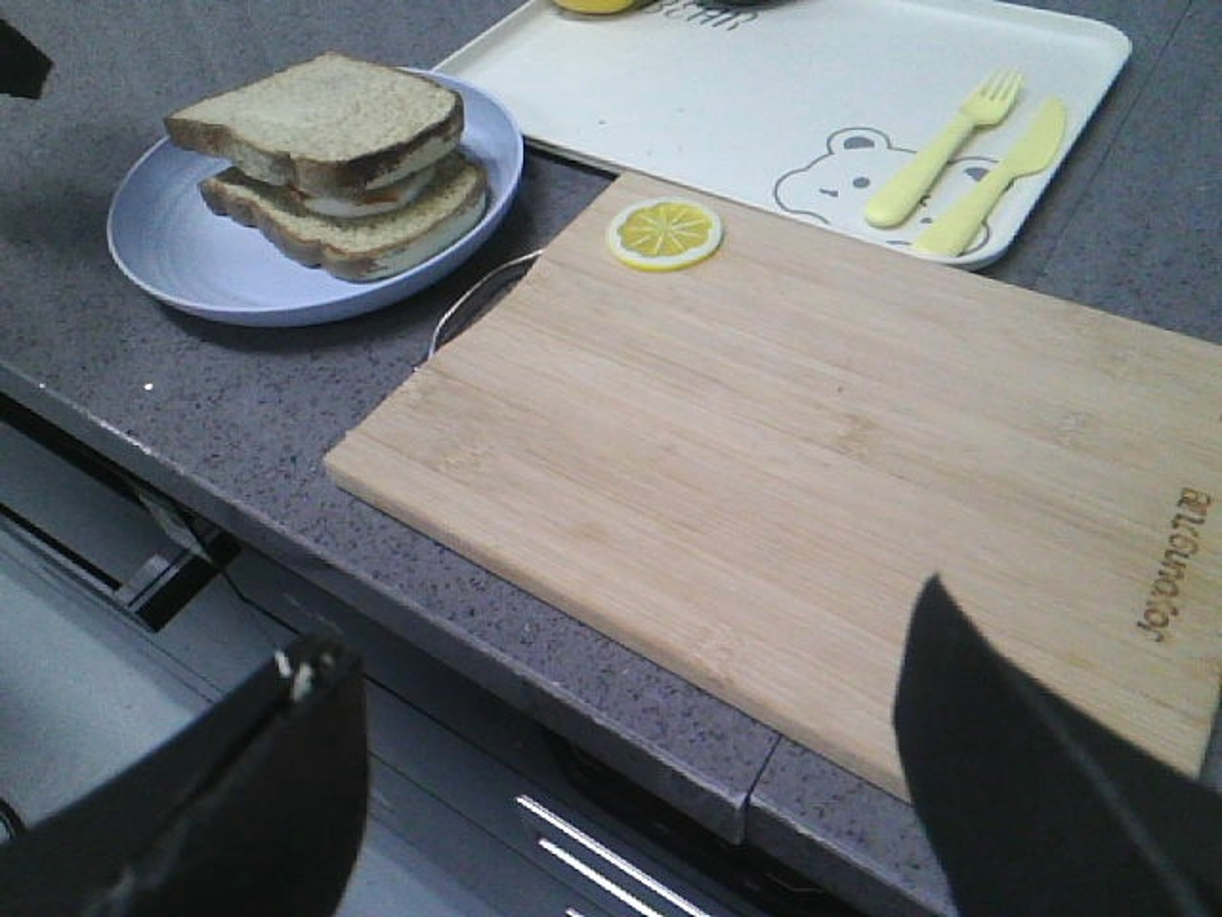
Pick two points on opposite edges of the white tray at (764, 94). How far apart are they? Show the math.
Physical span ≈ 37.8 cm
Edges: (486, 32), (1068, 151)
Span in the image = √((1068 - 486)² + (151 - 32)²) = 594 px
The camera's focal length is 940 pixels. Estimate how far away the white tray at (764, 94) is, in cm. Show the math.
Distance from the camera = focal length · physical span / span in the image = 940 · 37.8 / 594 = 59.8 cm
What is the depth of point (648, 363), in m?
0.42
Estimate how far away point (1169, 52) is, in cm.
58.1
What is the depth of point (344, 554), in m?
0.38
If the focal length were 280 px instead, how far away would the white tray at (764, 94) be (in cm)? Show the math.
Distance from the camera = focal length · physical span / span in the image = 280 · 37.8 / 594 = 17.8 cm
